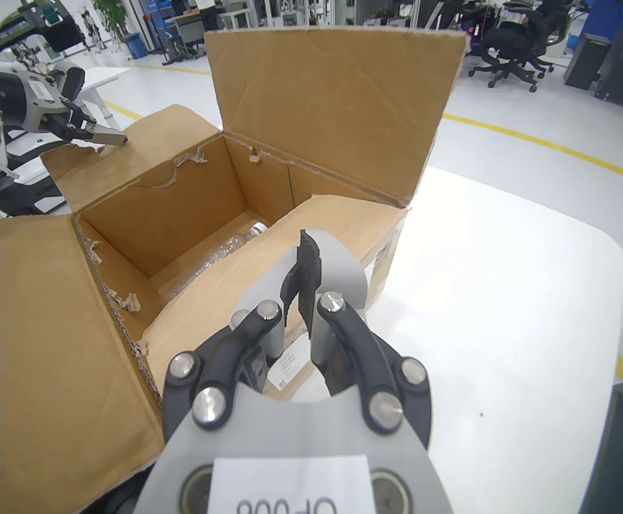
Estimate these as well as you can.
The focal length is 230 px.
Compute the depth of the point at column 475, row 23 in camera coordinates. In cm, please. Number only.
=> 248.4
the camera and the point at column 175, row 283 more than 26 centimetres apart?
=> yes
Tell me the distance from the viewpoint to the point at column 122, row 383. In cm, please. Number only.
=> 13.0
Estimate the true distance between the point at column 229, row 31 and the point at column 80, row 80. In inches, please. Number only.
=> 10.3
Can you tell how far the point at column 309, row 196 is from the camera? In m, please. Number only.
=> 0.293
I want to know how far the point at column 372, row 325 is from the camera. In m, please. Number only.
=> 0.304
